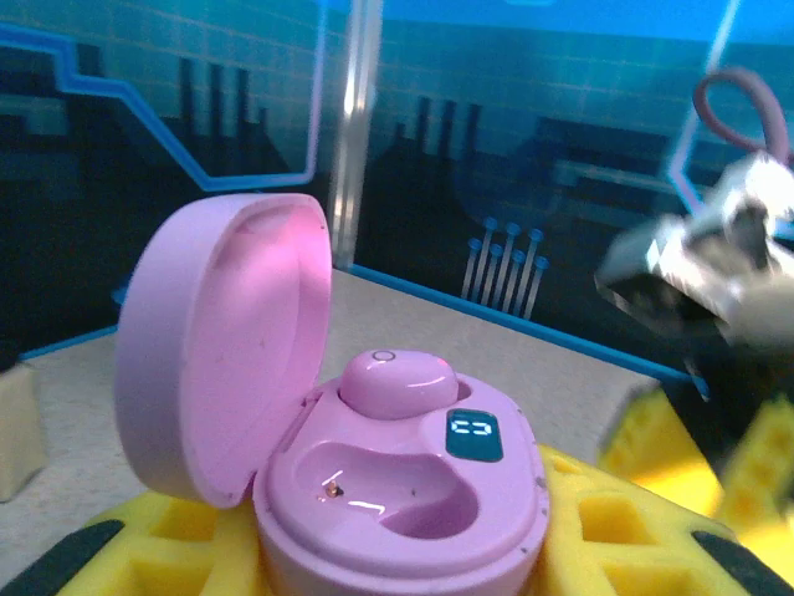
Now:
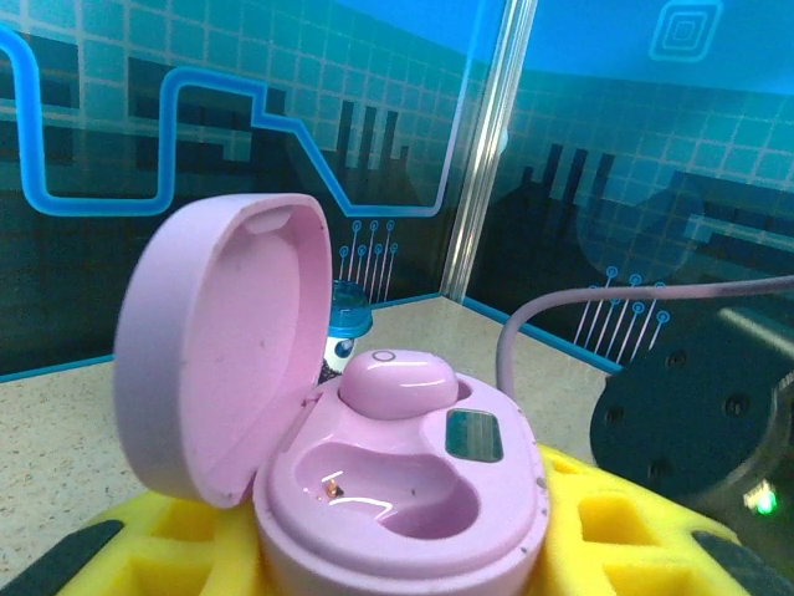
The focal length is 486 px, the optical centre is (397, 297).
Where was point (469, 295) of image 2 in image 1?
[356, 262]
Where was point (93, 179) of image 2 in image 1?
out of view
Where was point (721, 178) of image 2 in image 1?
[581, 122]
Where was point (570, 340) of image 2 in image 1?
[459, 295]
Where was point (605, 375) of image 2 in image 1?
[496, 327]
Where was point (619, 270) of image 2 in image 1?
[497, 221]
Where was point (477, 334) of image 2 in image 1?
[366, 302]
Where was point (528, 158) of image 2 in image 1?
[399, 114]
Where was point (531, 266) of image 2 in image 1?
[413, 226]
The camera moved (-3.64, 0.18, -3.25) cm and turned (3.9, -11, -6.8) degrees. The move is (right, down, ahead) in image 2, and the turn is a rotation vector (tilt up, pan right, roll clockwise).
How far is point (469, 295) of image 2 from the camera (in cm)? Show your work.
Match in image 1: (356, 262)
Lens distortion: small
Without the rotation = (356, 262) rotated by (-3.9, 11, 6.8) degrees = (452, 296)
Parallax in x = 452 − 469 = -17 px
Pixels from centre = 452 − 397 = 55 px
Depth = (focal length × move right − pixels from centre × move ahead) / parallax = (486 × (-3.64) − 55 × (-3.25)) / (-17) = (-1769.04 − (-178.75)) / (-17) = -1590.29 / (-17) = 93.5 cm
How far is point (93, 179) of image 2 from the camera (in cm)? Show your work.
Match in image 1: out of view, so can't triangulate
Depth ≈ 46.0 cm
